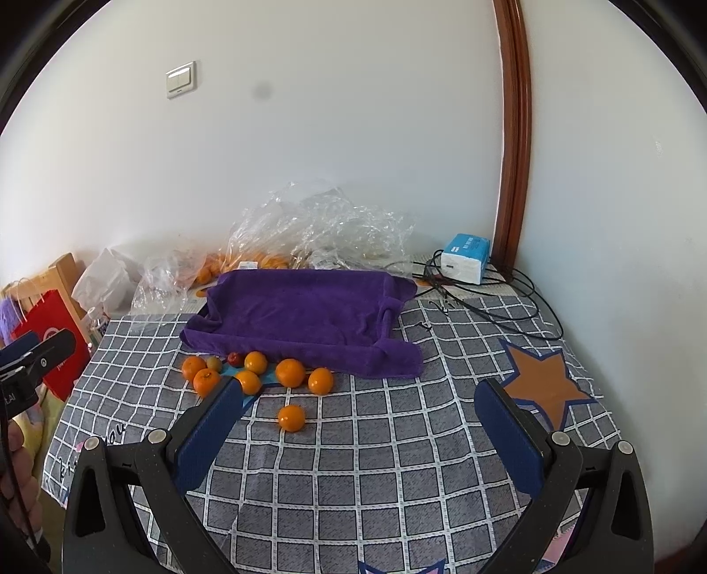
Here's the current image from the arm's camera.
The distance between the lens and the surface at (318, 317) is 18 inches.
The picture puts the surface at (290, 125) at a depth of 20 inches.
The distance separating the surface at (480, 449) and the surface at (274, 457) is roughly 9 inches.
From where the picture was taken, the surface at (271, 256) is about 23 inches away.
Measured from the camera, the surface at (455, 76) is 17 inches away.
